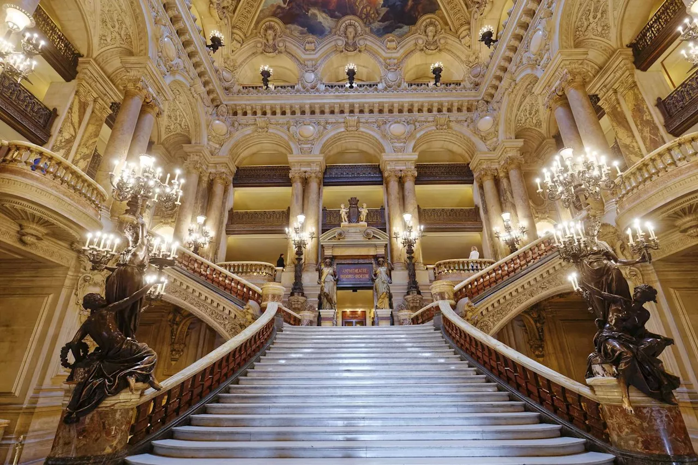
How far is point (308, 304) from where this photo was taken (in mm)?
12336

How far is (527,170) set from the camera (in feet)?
54.4

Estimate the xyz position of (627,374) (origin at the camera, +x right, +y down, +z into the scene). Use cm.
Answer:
(299, 152, 354)

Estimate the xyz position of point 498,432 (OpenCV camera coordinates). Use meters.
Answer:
(1.76, 2.36, 3.88)

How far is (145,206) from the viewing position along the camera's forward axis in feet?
15.0

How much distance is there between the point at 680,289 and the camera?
271 inches

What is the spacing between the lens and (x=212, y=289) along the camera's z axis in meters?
9.31

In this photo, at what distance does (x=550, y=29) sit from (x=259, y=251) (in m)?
15.6

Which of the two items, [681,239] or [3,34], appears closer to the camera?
[3,34]

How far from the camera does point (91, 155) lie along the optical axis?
9.85m

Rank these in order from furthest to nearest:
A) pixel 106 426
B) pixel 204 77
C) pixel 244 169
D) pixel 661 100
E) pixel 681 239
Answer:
pixel 244 169 > pixel 204 77 > pixel 661 100 > pixel 681 239 > pixel 106 426

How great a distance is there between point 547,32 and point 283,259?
1373 cm

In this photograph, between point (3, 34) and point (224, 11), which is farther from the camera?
point (224, 11)

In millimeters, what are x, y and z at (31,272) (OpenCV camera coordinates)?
(-6790, 851, 7047)

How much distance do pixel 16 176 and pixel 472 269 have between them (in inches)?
509

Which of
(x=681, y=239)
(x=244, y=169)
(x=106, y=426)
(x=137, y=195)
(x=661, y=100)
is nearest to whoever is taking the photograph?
(x=106, y=426)

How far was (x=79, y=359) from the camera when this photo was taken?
3.56 m

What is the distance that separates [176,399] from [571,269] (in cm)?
910

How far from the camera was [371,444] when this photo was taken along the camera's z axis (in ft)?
12.1

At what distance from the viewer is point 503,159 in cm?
1520

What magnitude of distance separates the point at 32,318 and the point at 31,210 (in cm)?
254

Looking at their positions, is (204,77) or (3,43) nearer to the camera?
(3,43)

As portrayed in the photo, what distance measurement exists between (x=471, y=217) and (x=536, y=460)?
13647 millimetres
